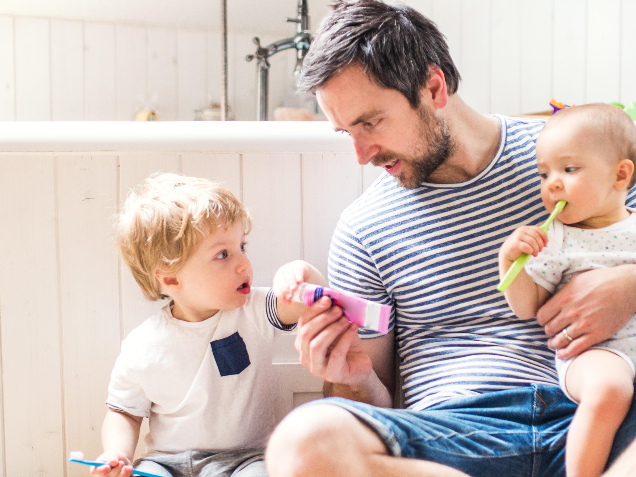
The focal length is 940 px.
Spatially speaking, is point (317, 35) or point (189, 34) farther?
point (189, 34)

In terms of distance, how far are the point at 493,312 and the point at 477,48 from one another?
1620 millimetres

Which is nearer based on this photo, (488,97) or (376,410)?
(376,410)

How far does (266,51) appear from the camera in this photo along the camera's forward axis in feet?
8.93

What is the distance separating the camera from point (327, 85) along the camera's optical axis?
4.43ft

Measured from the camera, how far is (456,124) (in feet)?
4.67

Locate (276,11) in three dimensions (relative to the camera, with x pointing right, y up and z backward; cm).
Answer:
(-14, 76, -320)

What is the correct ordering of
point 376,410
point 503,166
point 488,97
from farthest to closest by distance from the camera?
point 488,97, point 503,166, point 376,410

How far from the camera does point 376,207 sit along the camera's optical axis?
1464 mm

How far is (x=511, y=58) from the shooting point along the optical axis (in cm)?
272

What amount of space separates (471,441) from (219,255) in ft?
1.64

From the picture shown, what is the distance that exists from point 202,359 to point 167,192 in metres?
0.27

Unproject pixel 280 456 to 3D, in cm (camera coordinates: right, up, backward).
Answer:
(-4, -25, -107)

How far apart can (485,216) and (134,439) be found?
0.65 meters

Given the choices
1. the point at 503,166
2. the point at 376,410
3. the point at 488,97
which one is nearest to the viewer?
the point at 376,410

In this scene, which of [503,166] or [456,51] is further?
[456,51]

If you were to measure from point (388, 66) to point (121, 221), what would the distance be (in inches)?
19.3

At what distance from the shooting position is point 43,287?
1624 mm

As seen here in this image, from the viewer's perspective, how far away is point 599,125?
1.27m

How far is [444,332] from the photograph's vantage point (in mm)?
1391

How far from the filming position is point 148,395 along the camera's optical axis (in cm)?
150

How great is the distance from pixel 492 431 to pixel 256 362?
449 mm

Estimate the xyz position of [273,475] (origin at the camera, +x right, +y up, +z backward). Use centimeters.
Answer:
(-5, -27, -108)
